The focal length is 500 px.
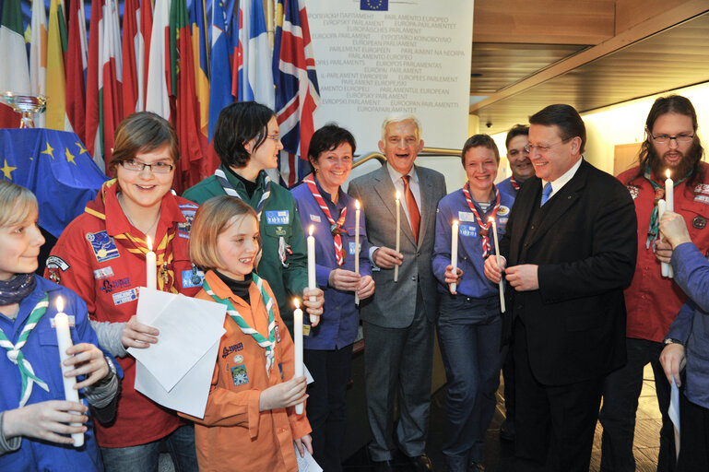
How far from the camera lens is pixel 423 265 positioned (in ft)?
10.6

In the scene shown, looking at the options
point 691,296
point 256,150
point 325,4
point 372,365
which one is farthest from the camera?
point 325,4

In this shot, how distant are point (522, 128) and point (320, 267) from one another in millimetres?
2242

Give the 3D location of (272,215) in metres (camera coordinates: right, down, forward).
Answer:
(-0.40, -0.10, 2.43)

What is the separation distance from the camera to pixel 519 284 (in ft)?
8.00

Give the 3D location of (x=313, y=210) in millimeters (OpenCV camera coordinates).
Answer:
(-230, -144, 2854)

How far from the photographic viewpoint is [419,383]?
130 inches

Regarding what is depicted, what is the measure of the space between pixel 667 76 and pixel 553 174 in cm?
911

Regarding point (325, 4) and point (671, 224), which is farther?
point (325, 4)

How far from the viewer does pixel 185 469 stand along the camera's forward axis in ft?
6.43

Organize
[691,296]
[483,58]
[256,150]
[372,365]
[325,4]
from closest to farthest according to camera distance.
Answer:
[691,296], [256,150], [372,365], [325,4], [483,58]

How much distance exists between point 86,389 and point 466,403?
215 cm

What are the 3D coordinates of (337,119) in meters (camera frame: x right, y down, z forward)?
(-0.16, -1.12, 4.84)

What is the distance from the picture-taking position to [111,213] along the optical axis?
1788 millimetres

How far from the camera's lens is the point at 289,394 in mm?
1566

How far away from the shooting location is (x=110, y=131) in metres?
3.82

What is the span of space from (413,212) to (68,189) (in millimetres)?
1982

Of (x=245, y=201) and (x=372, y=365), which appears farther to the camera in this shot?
(x=372, y=365)

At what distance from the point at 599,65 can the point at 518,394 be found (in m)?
6.88

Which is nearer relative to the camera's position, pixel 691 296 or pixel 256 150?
pixel 691 296

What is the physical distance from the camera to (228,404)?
167 cm

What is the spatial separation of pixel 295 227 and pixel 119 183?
894 millimetres

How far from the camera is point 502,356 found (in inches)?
128
